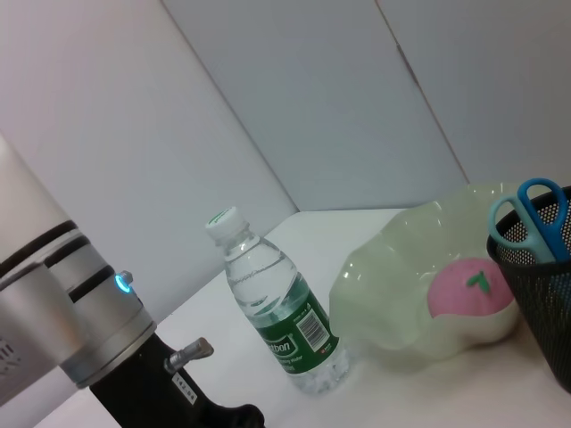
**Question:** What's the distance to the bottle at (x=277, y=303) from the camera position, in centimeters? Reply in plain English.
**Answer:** About 44.4 cm.

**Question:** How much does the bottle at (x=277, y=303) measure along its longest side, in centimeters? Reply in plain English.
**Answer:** Looks like 18.1 cm.

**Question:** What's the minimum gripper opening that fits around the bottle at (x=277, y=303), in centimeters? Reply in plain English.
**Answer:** About 5.9 cm, judging by the image.

